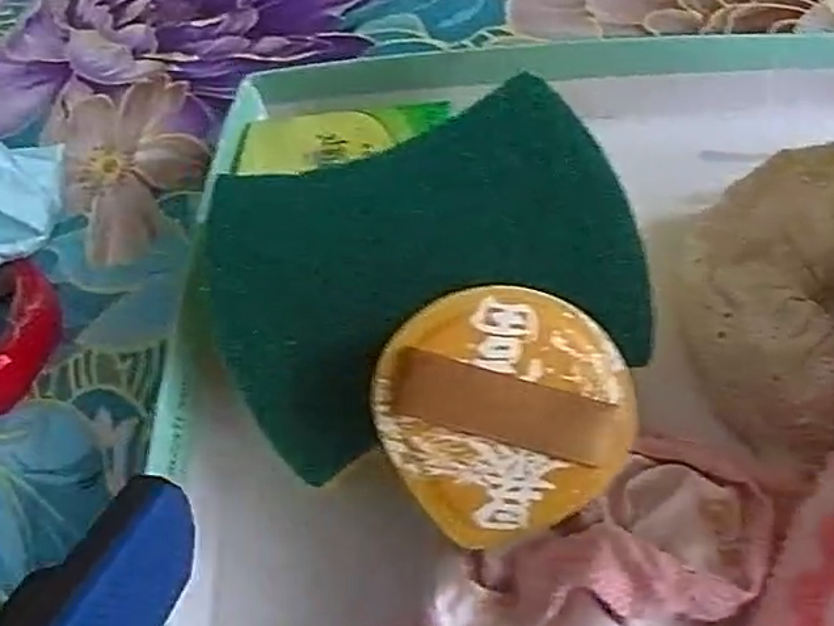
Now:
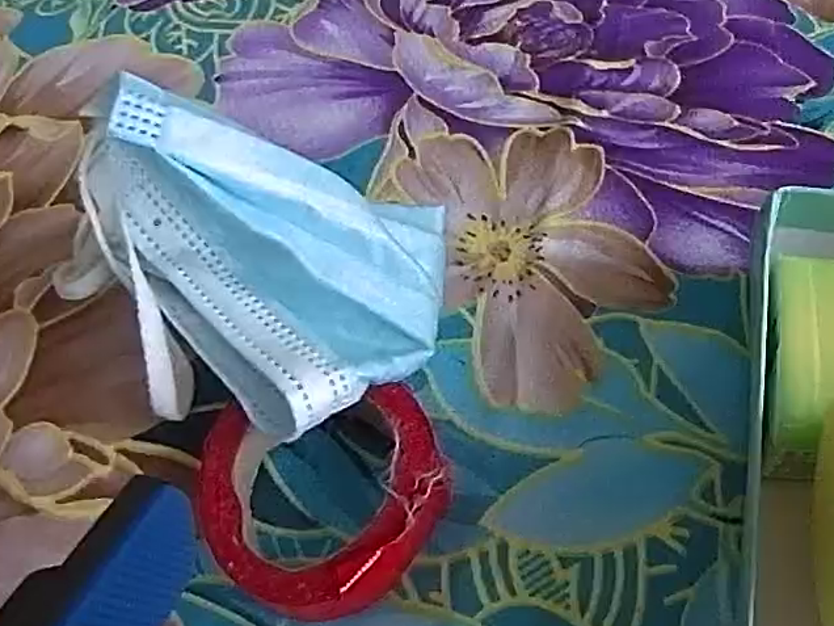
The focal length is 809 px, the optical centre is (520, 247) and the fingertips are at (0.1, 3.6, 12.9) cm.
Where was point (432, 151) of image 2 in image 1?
[79, 110]
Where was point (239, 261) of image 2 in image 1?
out of view
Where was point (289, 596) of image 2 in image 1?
out of view
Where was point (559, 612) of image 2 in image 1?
[116, 391]
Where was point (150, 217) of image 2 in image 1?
out of view
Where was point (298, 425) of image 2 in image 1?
out of view
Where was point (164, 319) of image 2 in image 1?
out of view
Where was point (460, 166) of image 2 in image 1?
[95, 116]
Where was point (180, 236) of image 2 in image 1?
out of view
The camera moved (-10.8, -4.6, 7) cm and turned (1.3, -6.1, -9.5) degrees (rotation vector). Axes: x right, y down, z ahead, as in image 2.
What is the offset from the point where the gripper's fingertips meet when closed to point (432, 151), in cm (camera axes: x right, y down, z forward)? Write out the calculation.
In image 1: (79, 110)
Lens distortion: too large to triangulate
Depth by eye ≈ 23.4 cm
Right of the camera = (x - centre x) * depth / focal length = (432 - 520) * 23.4 / 809 = -2.5 cm
Down from the camera = (y - centre y) * depth / focal length = (151 - 247) * 23.4 / 809 = -2.8 cm
From the fingertips = (right, down, depth) - fingertips = (-2.5, -2.8, 23.4) - (0.1, 3.6, 12.9) = (-2.6, -6.4, 10.5) cm
Would closing now pinch that exact spot? no
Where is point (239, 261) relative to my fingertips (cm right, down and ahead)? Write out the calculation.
In image 1: out of view, so can't triangulate
Depth by eye ≈ 16.0 cm
Right of the camera ≈ -5.8 cm
Down from the camera ≈ 0.3 cm
From the fingertips = (right, down, depth) - fingertips = (-5.8, 0.3, 16.0) - (0.1, 3.6, 12.9) = (-5.9, -3.3, 3.1) cm
Would closing now pinch that exact spot? no
